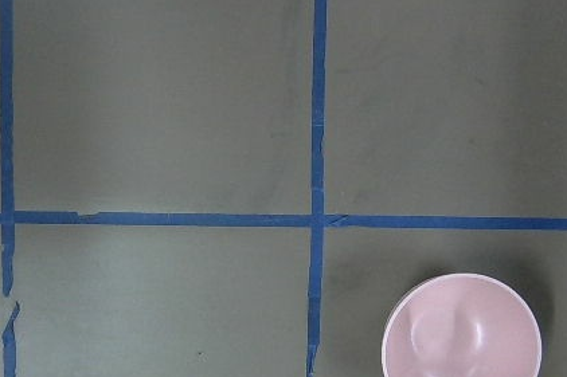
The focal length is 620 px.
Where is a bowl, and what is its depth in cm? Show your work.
Pixel: (462, 341)
Endpoints: (382, 352), (540, 352)
Span in the image = 540 - 382 = 158 px
Physical span ≈ 11.7 cm
Depth = focal length * physical span / span in the image = 620 * 11.7 / 158 = 45.9 cm
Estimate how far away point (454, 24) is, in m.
0.488
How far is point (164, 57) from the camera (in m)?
0.480
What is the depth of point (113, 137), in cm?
48.4
